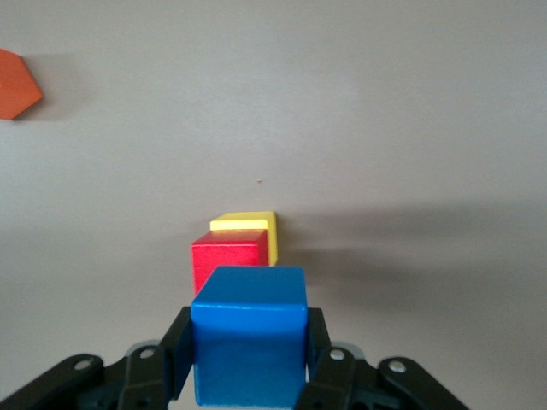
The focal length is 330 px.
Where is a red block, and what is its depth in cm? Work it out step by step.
Location: (220, 248)
Edge pixels: (193, 266), (267, 237)
Size in the image = sqrt((267 - 193)^2 + (266 - 237)^2) = 79 px
True size: about 6.0 cm
Depth = focal length * true size / size in the image = 330 * 6.0 / 79 = 25.1 cm
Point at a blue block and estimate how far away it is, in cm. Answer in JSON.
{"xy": [249, 309], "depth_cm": 13.8}
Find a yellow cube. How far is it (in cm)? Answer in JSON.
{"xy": [231, 221], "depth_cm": 28.1}
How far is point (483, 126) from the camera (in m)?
0.29
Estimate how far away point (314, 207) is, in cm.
31.6
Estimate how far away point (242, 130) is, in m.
0.31
